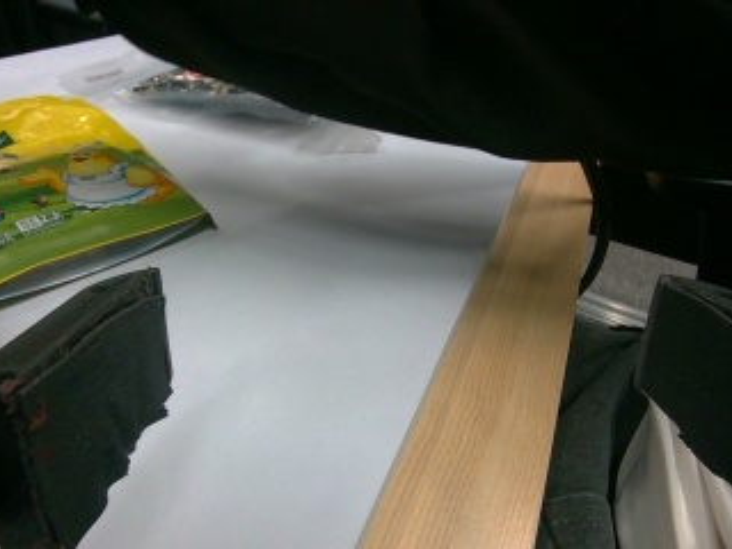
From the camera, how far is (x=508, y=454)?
19.8 cm

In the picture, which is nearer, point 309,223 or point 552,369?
point 552,369

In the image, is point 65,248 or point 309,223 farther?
point 309,223

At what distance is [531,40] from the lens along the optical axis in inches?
7.06

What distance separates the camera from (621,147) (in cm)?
19.8

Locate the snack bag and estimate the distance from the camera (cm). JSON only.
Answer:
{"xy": [21, 195], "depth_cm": 23.8}

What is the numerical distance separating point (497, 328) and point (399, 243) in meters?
0.070

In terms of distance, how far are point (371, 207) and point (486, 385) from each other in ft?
0.440

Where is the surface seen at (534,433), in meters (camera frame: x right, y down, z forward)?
(0.070, 0.066, 0.208)

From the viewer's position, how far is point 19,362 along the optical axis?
0.195 ft

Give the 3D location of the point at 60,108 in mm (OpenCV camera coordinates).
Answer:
(-213, -116, 340)

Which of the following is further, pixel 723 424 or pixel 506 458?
pixel 506 458

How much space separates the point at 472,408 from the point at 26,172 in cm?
25.4

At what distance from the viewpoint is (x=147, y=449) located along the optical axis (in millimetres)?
163

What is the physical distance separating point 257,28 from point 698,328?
0.198 metres

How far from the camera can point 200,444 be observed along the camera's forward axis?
16.6 centimetres

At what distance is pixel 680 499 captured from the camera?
185mm

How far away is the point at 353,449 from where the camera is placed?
0.172 m
